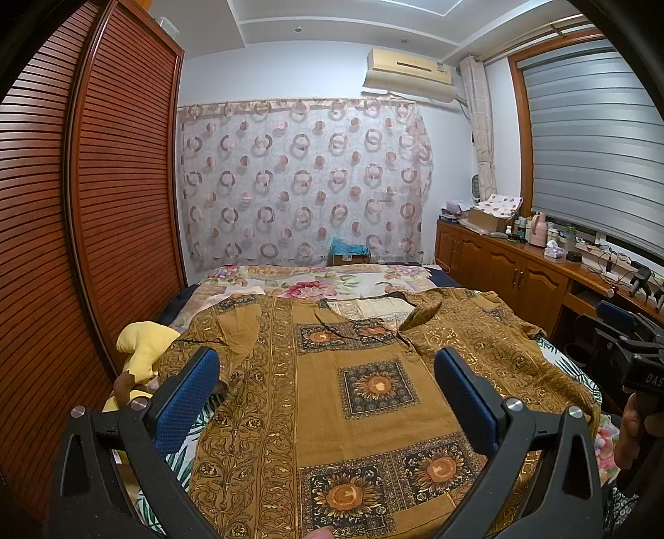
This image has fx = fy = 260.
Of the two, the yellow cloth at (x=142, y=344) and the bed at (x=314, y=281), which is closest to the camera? yellow cloth
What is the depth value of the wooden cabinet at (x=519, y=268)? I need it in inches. 49.3
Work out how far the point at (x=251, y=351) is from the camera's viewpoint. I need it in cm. 34.8
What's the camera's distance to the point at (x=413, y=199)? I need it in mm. 2135
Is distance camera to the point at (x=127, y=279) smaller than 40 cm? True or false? false
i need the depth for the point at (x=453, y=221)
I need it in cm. 203.4
